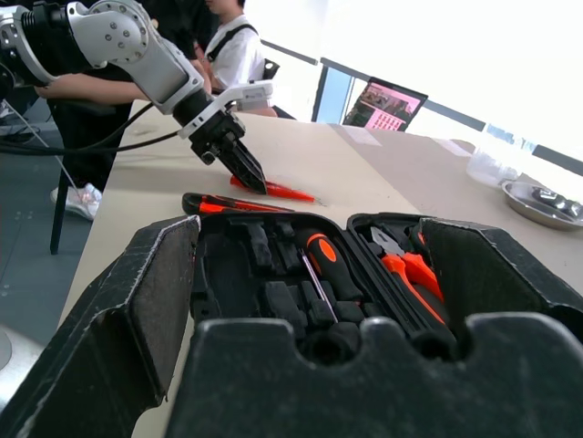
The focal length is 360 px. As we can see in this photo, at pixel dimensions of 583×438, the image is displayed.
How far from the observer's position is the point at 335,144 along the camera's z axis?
683 millimetres

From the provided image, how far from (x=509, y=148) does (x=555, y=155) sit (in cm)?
37.3

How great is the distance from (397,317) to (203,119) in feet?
0.904

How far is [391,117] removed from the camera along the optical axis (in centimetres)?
111.6

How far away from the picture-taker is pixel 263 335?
0.166 ft

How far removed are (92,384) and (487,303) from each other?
0.073 meters

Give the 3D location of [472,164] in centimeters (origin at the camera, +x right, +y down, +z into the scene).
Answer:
(35.1, -9.7, 68.2)

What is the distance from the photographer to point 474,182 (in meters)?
0.658

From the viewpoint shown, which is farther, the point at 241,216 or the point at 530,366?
the point at 241,216

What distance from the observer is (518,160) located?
614mm

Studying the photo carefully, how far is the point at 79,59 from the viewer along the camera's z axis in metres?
0.331

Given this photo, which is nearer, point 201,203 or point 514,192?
point 201,203

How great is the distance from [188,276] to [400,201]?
46.2 cm

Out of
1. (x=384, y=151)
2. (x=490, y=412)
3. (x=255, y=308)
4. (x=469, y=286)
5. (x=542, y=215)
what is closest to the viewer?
(x=490, y=412)

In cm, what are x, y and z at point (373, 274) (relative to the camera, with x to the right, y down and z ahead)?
(7.1, 4.8, 29.8)

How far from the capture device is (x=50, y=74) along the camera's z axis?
13.23 inches

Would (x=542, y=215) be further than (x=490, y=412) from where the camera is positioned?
Yes

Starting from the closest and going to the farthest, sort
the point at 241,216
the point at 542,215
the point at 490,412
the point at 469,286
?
the point at 490,412, the point at 469,286, the point at 241,216, the point at 542,215

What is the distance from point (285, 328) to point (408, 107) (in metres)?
1.132

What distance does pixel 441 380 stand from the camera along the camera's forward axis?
1.74 inches

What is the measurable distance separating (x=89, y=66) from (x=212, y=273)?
23.3 cm

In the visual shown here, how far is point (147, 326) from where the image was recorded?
63 millimetres

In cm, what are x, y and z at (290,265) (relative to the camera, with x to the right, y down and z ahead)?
(0.2, 4.3, 30.7)
